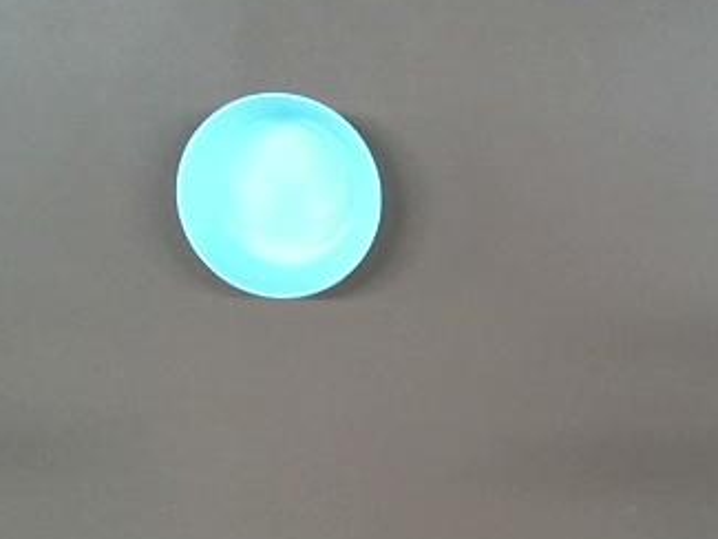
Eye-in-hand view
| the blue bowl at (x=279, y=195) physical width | 4.8 inches. |
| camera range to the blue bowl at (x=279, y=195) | 21.4 inches. |
